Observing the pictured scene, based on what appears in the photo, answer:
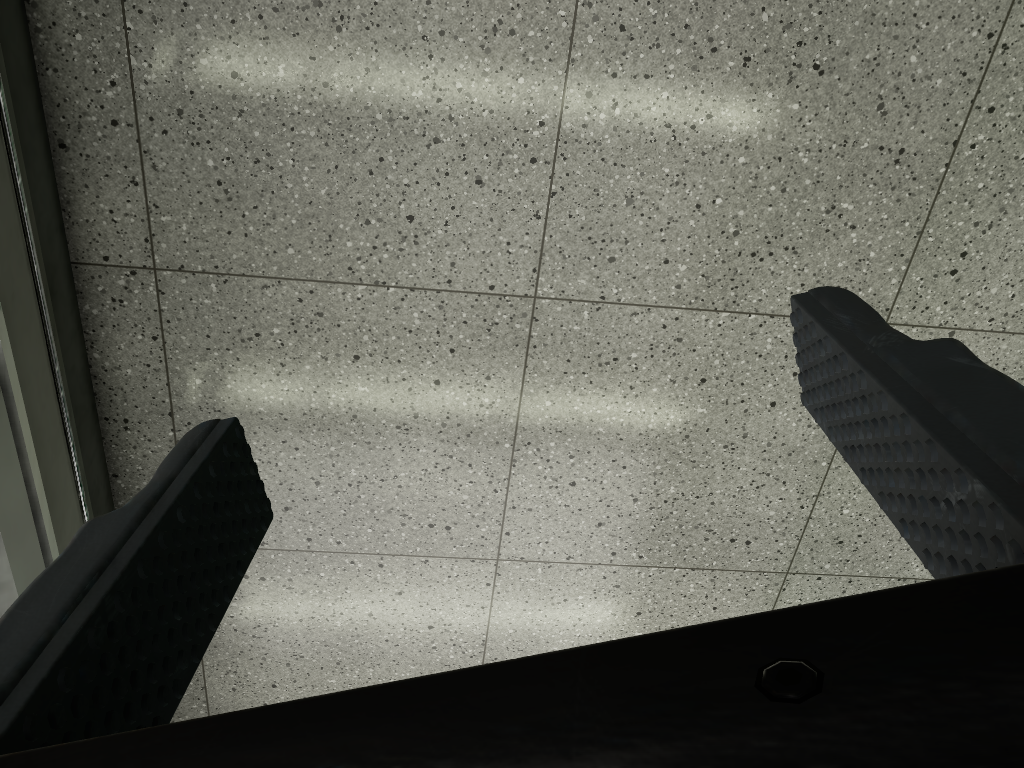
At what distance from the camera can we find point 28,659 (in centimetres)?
11.4

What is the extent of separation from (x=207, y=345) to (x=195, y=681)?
2.888ft

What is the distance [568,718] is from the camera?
67 millimetres

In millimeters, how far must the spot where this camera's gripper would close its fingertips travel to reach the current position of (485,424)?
1461

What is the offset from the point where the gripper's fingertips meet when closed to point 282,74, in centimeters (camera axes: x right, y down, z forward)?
(-32.0, -43.5, 109.5)

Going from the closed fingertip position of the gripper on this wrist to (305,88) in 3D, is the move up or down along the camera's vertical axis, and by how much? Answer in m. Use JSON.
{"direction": "up", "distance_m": 0.420}

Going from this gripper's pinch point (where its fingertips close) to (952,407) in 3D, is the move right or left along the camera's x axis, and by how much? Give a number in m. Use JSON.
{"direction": "right", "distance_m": 0.055}

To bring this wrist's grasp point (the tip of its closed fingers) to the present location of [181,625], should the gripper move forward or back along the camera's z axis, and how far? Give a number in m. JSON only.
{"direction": "back", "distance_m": 0.040}

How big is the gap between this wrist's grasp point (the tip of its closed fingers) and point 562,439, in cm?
149.2

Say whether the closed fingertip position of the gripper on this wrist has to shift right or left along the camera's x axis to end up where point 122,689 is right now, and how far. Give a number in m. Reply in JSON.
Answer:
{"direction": "left", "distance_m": 0.054}

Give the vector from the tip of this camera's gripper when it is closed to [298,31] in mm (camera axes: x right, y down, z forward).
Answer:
(-291, -483, 1063)

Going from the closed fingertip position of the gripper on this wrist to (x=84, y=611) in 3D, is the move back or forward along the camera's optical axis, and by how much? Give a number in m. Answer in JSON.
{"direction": "back", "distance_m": 0.062}

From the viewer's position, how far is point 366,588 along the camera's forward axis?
186.8 centimetres

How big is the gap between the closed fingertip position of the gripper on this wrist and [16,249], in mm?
1171

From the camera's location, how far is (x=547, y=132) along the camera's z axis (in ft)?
4.412

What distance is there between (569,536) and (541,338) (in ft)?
1.522

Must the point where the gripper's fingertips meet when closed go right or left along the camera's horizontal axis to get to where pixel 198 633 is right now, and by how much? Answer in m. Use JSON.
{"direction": "left", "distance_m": 0.053}

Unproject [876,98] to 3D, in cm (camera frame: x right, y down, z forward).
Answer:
(52.9, -41.4, 133.8)

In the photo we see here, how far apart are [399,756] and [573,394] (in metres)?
1.552

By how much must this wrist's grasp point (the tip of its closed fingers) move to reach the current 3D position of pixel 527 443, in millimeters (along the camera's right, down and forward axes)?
(27, 103, 1488)
